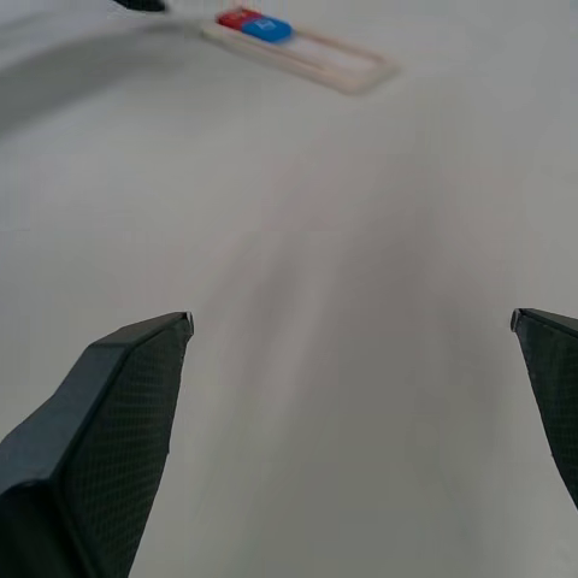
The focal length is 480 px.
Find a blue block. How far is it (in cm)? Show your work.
Pixel: (267, 29)
Endpoints: (246, 23), (290, 35)
Apparent size = sqrt((290 - 246)**2 + (35 - 23)**2) = 46 px
Real size ~ 4.1 cm
Distance = focal length * real size / apparent size = 480 * 4.1 / 46 = 42.8 cm
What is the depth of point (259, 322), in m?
0.204
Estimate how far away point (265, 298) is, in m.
0.212
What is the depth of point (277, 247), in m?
0.235
